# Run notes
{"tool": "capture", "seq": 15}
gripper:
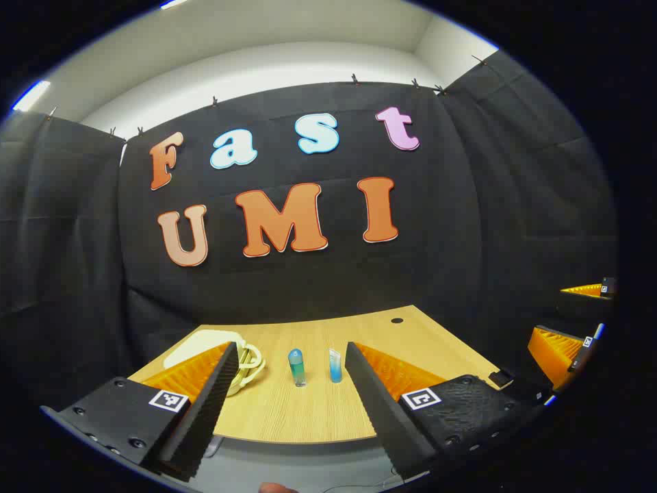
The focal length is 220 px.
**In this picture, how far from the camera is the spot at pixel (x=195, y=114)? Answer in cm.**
roughly 81.8 cm

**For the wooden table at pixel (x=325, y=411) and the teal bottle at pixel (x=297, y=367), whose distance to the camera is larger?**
the teal bottle

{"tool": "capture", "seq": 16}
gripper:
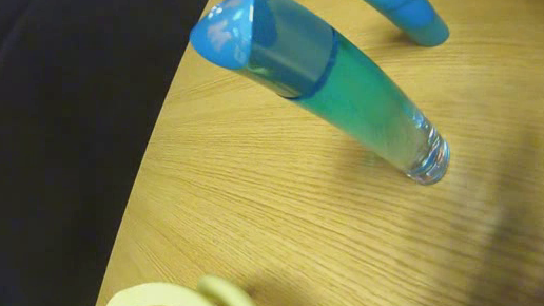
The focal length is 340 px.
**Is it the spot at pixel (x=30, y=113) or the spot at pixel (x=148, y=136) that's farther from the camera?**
the spot at pixel (x=148, y=136)

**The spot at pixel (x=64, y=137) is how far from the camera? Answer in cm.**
roughly 46.7 cm

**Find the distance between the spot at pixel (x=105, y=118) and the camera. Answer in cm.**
roughly 51.6 cm

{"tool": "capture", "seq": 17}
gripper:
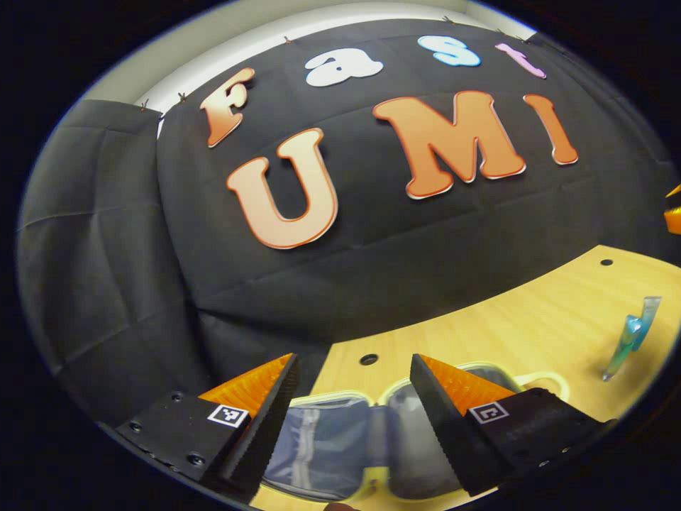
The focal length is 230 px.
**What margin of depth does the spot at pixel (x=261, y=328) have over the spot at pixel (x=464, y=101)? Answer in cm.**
roughly 22.8 cm

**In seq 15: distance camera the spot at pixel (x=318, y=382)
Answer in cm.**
roughly 54.6 cm

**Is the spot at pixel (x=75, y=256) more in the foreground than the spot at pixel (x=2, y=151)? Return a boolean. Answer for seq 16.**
false

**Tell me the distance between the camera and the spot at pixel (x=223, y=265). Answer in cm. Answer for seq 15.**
roughly 93.0 cm

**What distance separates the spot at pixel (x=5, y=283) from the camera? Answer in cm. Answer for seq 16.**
roughly 38.5 cm

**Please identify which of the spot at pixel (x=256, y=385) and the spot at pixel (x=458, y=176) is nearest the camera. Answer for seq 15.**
the spot at pixel (x=256, y=385)

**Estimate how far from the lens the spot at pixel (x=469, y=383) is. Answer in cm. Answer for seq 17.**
roughly 8.9 cm

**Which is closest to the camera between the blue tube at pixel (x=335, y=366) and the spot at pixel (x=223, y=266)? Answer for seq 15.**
the blue tube at pixel (x=335, y=366)

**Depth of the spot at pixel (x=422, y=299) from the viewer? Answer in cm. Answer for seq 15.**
roughly 96.9 cm

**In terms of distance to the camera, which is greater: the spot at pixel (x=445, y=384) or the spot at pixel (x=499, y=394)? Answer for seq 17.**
the spot at pixel (x=445, y=384)

